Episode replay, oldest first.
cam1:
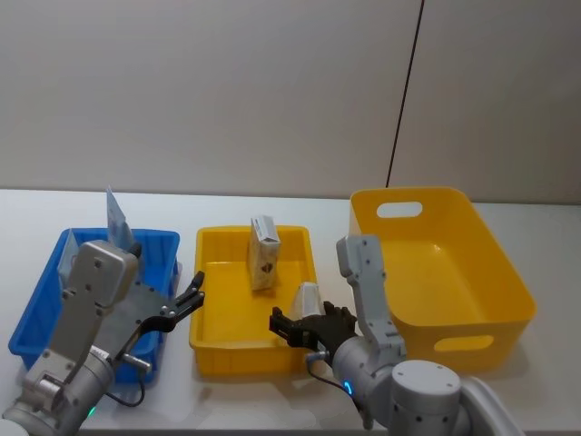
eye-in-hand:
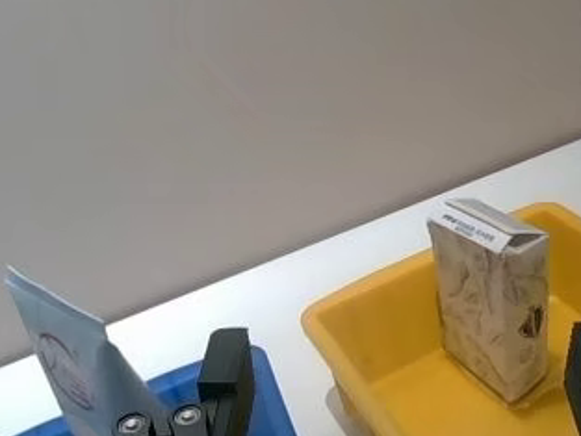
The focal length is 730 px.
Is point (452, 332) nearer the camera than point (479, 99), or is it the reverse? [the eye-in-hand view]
point (452, 332)
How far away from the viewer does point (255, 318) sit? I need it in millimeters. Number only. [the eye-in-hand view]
557
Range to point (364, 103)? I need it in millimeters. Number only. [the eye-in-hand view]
594
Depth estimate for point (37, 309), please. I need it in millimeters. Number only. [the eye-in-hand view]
312
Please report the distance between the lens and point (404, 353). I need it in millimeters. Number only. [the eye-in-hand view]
453
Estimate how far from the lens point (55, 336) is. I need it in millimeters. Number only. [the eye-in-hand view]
308
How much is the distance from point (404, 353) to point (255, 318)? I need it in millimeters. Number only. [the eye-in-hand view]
143
